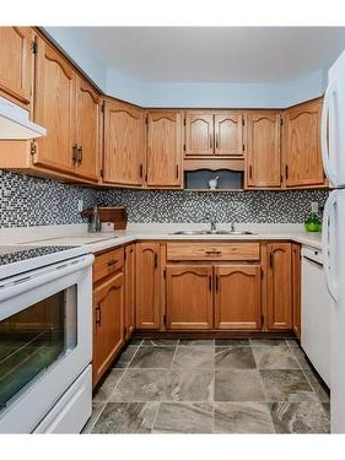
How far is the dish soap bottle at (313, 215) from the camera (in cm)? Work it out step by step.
Endpoints: (312, 201), (312, 232)
Physical size ≈ 29.9 cm
Size in the image = 232 − 201 = 31 px
Focal length ≈ 300 px
Depth = focal length × physical size ÷ size in the image = 300 × 29.9 ÷ 31 = 289.4 cm
